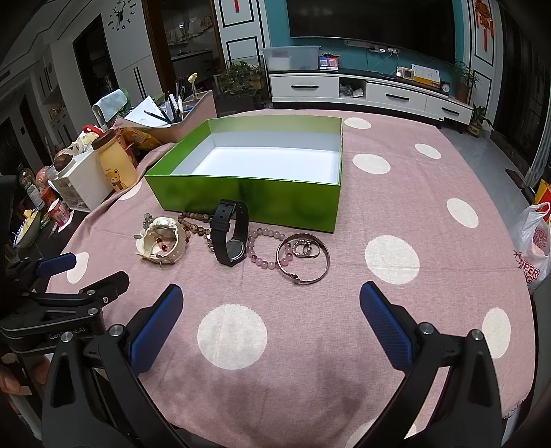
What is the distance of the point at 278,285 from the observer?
0.720 feet

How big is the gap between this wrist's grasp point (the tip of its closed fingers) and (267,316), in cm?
8.8

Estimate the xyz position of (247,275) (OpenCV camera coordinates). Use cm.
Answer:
(-2.8, 5.8, 23.2)

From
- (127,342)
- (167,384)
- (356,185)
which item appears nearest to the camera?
(127,342)

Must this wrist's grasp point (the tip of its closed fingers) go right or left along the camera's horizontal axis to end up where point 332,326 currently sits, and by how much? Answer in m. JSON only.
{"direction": "right", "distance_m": 0.056}

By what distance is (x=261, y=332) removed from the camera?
0.612 ft

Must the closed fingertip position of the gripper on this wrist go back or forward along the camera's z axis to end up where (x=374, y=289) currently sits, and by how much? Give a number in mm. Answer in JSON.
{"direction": "back", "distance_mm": 34}

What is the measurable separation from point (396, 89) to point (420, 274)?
1.886 meters

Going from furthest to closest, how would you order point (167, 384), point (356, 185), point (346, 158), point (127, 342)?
point (346, 158) > point (356, 185) > point (167, 384) > point (127, 342)

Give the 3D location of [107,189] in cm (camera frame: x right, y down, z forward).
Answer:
(-40.5, -8.4, 40.1)

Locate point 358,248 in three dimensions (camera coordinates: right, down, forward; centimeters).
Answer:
(10.2, 2.9, 23.7)

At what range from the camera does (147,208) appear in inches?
13.26

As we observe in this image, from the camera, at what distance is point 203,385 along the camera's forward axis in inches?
5.94

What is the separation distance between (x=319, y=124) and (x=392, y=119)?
12.72 inches

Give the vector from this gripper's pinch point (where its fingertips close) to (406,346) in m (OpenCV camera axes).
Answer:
(0.049, 0.009, -0.072)

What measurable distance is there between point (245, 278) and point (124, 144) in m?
0.478

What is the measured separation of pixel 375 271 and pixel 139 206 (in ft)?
1.302

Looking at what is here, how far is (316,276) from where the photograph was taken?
0.221 meters

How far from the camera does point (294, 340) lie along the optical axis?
17.8 centimetres

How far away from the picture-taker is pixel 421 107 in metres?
1.354

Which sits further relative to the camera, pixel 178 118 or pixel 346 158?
pixel 178 118

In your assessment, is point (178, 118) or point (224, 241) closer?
point (224, 241)

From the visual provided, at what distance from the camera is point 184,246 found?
0.852ft

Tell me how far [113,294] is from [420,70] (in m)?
2.482

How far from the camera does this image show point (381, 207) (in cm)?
27.6

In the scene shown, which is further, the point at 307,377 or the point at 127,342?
the point at 307,377

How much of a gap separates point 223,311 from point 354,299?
0.136 meters
